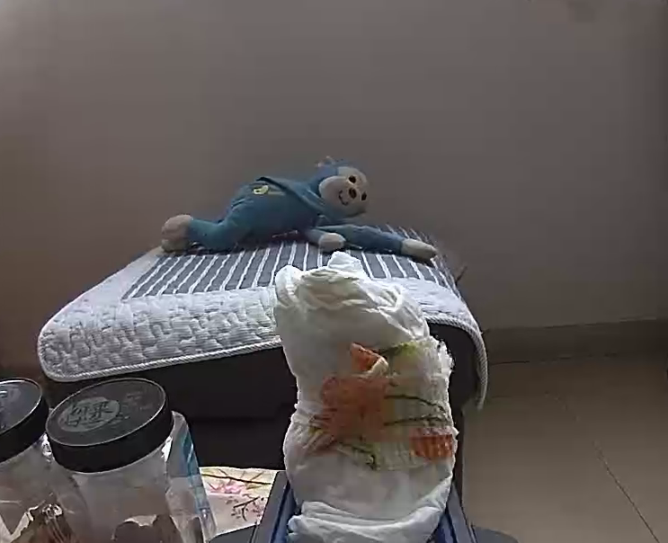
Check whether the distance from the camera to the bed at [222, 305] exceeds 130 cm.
No.
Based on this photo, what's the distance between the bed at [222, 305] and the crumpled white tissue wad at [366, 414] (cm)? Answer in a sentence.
They're about 58.1 cm apart.
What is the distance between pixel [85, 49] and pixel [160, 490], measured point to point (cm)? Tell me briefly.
112.7 cm or so.
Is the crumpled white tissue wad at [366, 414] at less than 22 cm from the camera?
Yes.
